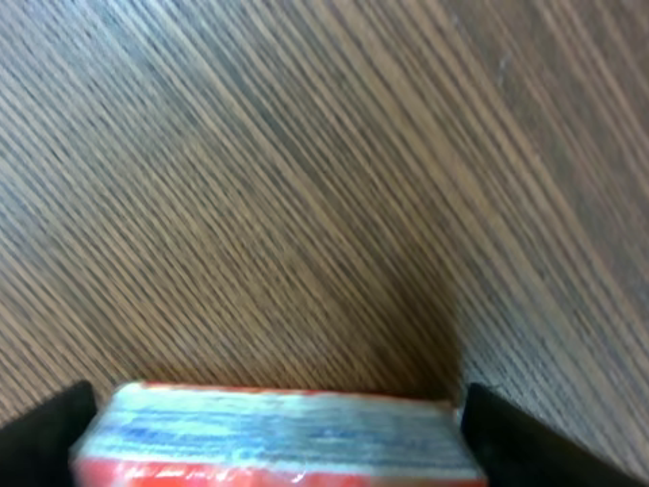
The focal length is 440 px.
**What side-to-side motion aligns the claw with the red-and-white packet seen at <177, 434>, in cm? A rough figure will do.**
Left 2 cm

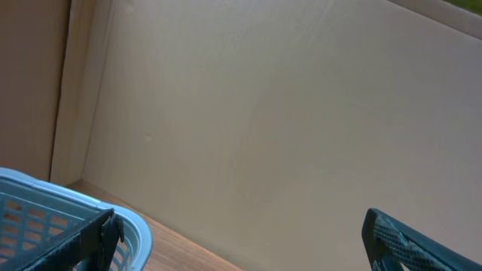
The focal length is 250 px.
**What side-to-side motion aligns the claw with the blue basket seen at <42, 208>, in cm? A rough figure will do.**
Left 31 cm

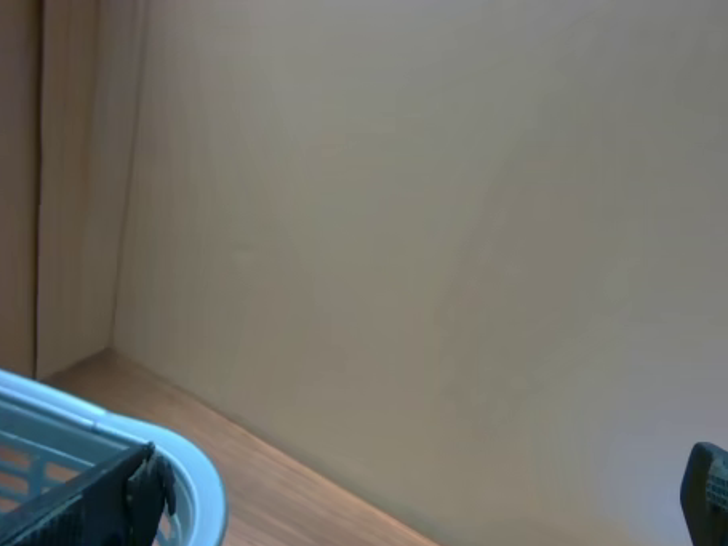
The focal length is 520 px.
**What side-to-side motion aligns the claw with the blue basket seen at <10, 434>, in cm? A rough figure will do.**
Left 26 cm

